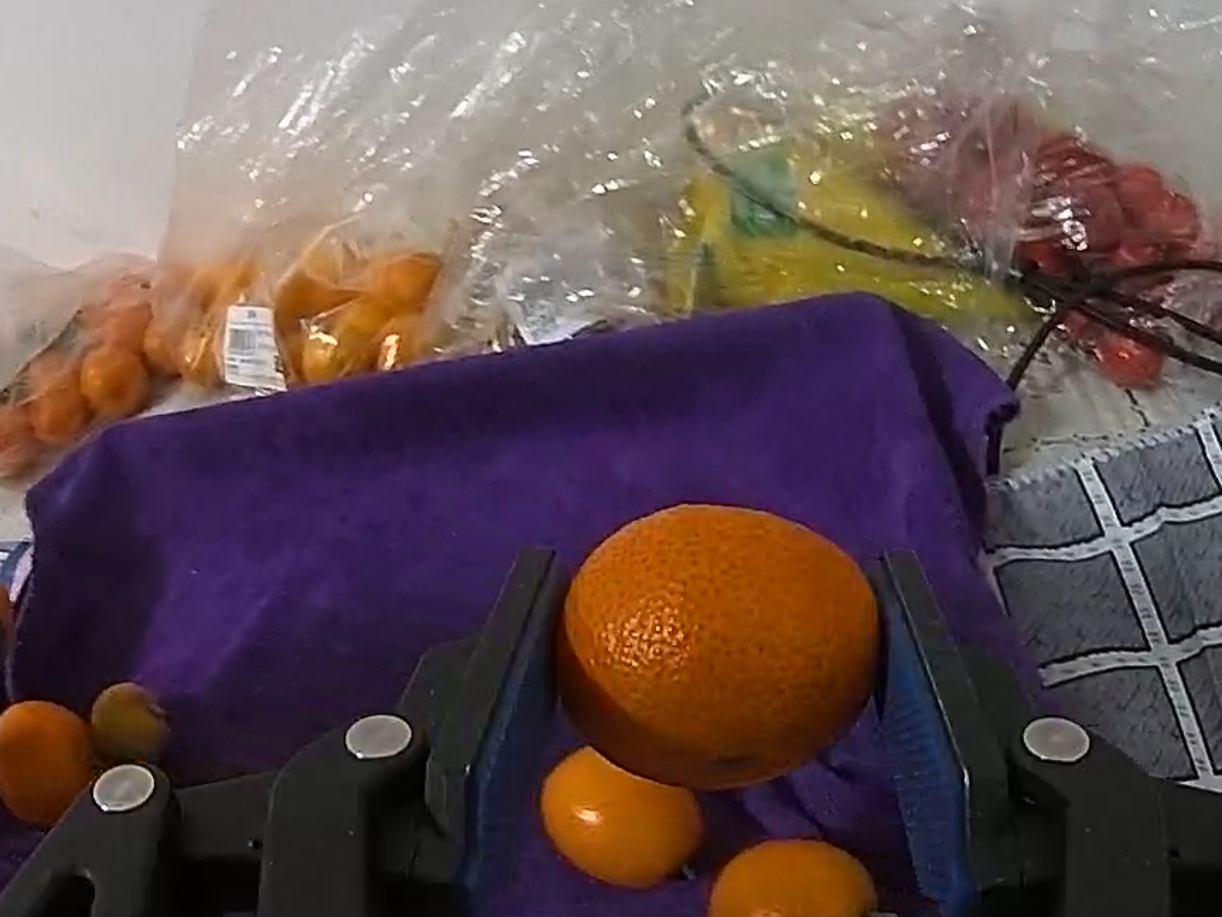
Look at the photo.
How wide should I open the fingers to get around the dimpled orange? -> 0.038 m
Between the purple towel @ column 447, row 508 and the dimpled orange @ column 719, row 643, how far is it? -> 0.214 m
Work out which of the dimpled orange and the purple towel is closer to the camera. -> The dimpled orange
